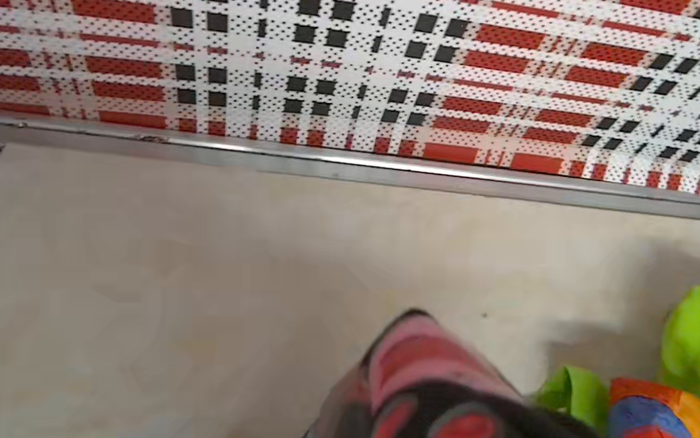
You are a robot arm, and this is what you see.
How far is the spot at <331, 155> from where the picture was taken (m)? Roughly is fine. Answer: 0.62
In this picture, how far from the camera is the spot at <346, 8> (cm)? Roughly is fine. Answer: 46
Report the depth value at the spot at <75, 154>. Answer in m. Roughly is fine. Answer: 0.54
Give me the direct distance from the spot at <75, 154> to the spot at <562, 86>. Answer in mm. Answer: 505
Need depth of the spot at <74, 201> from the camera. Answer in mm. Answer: 514
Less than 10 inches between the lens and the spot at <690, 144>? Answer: No
